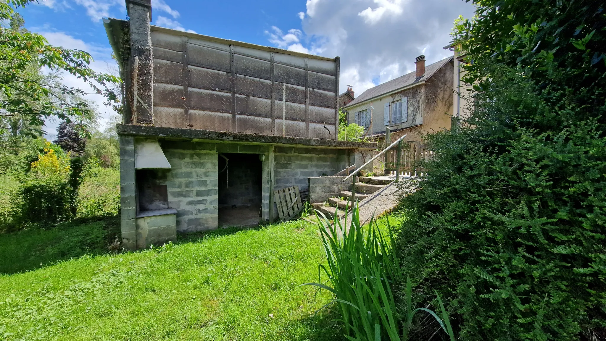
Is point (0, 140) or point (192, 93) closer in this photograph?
point (192, 93)

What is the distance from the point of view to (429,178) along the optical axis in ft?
4.69

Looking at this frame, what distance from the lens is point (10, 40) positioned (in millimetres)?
4391

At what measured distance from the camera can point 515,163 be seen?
1097 millimetres

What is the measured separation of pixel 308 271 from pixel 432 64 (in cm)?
1627

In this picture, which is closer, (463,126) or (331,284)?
(463,126)

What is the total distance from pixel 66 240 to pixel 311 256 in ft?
16.1

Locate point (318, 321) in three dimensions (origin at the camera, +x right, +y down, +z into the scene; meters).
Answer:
(0.14, 1.30, 1.99)

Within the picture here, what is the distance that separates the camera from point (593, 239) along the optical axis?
86cm

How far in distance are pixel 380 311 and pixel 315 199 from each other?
471cm

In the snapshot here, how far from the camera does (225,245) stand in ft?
13.3

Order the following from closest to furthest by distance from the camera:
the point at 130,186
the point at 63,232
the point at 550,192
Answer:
the point at 550,192 → the point at 130,186 → the point at 63,232

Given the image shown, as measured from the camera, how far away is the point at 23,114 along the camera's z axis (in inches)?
186

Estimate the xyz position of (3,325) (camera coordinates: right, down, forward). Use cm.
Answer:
(-291, 150, 226)

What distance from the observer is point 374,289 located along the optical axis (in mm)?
1428

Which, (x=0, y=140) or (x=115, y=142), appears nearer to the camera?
(x=0, y=140)

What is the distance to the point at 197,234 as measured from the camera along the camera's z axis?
5.03 metres

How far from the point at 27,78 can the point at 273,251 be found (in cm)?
718

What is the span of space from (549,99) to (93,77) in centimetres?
821

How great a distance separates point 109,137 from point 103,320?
2156cm

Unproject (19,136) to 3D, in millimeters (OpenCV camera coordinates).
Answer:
(-8543, -1016, 7008)

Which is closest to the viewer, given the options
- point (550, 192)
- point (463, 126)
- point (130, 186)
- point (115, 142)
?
point (550, 192)

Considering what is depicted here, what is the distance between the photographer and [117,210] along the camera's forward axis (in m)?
6.70
